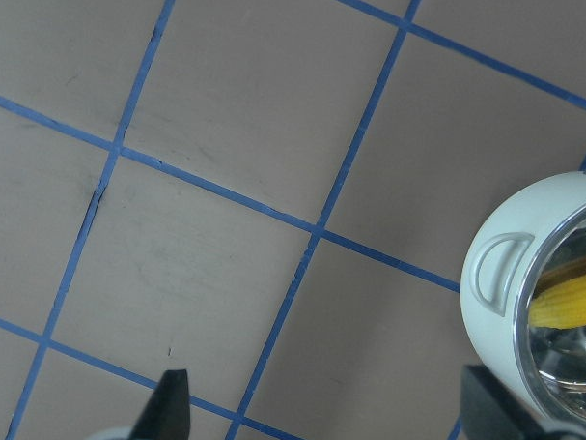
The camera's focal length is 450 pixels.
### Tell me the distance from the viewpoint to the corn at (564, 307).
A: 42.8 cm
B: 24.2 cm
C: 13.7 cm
A

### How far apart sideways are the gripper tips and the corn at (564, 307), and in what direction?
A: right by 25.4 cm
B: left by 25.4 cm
A

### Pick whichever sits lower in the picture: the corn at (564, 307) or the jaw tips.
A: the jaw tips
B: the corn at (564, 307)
A

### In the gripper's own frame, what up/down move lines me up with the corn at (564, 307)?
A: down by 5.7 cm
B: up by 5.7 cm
A

